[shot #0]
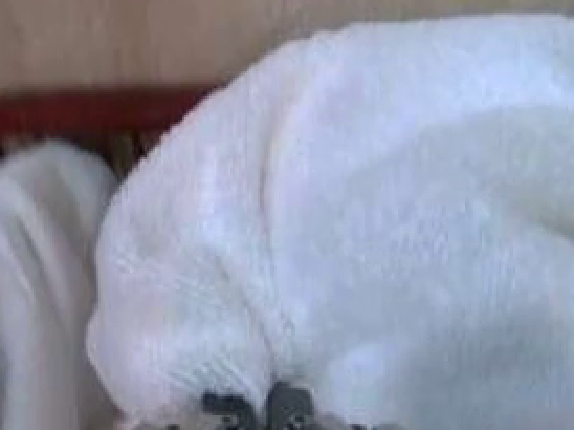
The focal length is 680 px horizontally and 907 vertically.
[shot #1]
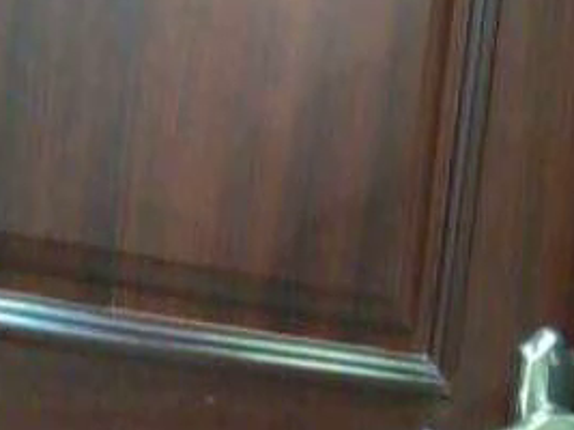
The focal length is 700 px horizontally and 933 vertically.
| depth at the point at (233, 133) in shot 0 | 235 millimetres |
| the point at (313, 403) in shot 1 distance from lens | 451 millimetres |
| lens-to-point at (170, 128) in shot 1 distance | 445 millimetres |
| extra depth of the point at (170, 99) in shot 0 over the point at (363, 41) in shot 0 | 55 millimetres |
